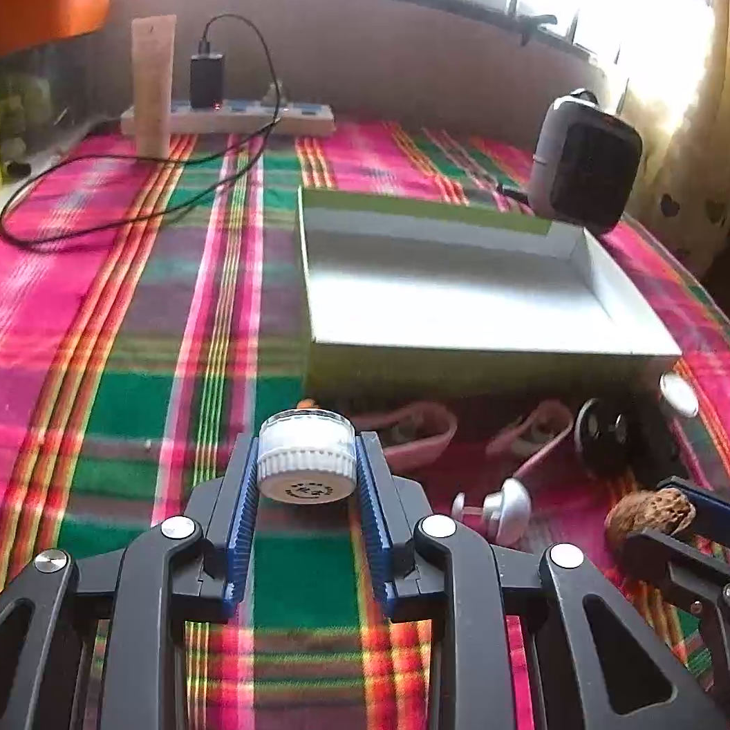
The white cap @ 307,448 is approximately 25 millimetres in width.
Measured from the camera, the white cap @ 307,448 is 105 millimetres away.
